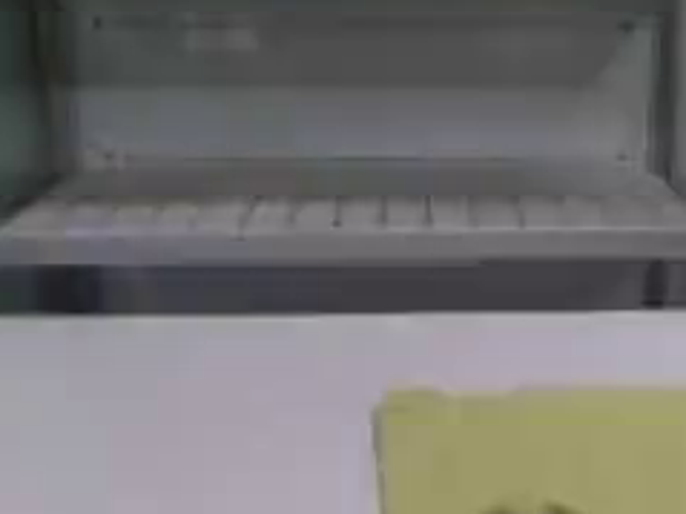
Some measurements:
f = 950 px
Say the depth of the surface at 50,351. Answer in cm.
66.3 cm
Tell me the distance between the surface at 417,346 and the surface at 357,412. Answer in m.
0.105 m
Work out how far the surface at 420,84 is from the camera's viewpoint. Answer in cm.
146.4 cm
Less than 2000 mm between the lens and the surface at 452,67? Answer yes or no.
yes
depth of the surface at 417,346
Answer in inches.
25.3 in
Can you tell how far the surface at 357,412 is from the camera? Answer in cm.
55.2 cm
